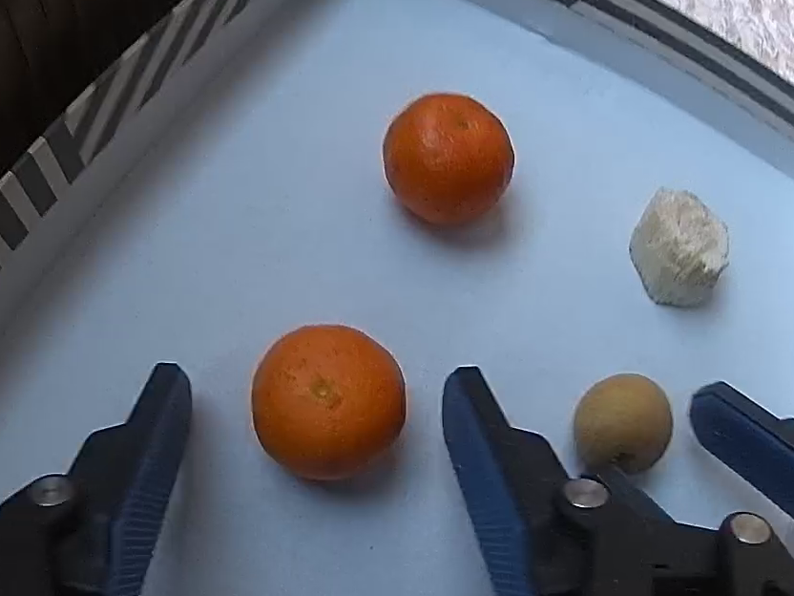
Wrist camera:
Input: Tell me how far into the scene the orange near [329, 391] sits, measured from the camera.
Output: 106 mm
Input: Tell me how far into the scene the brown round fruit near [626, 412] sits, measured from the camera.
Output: 113 mm
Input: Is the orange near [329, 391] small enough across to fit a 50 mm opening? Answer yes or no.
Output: yes
